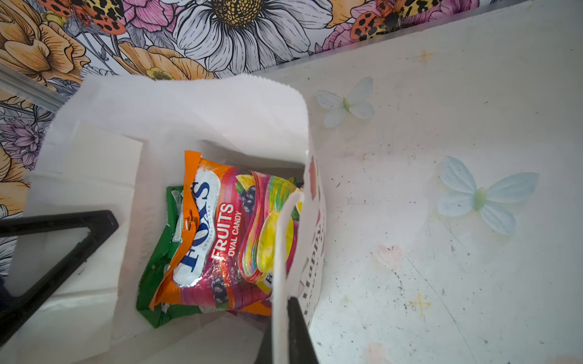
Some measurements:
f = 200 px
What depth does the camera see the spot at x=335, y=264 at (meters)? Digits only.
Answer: 0.316
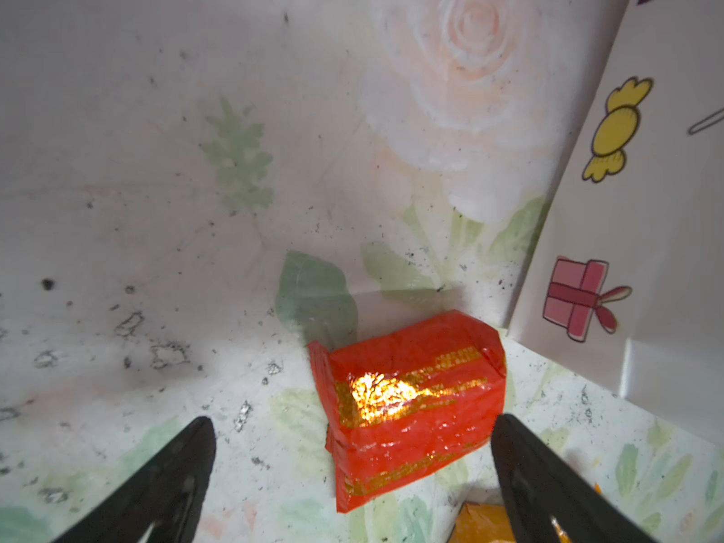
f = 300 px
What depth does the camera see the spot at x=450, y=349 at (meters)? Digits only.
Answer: 0.125
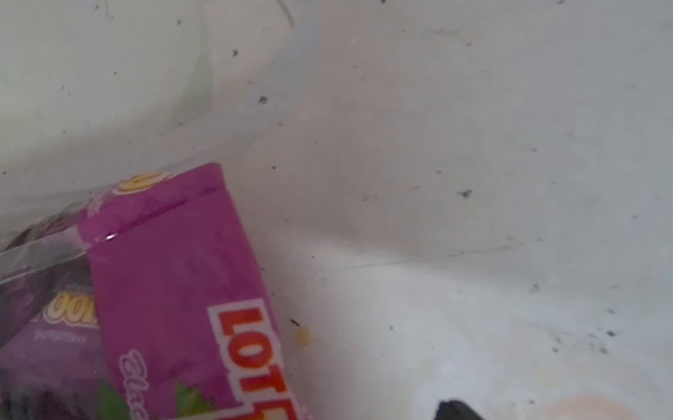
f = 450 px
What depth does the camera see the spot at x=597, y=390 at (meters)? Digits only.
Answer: 0.164
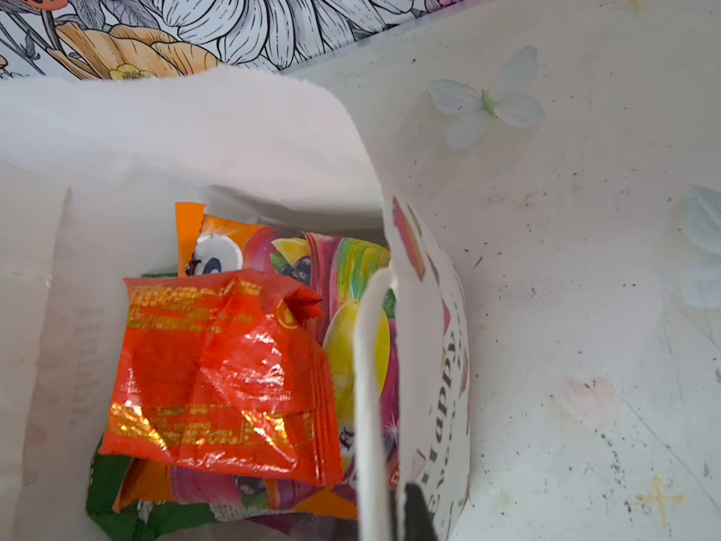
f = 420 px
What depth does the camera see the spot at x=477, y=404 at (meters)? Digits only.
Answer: 0.310
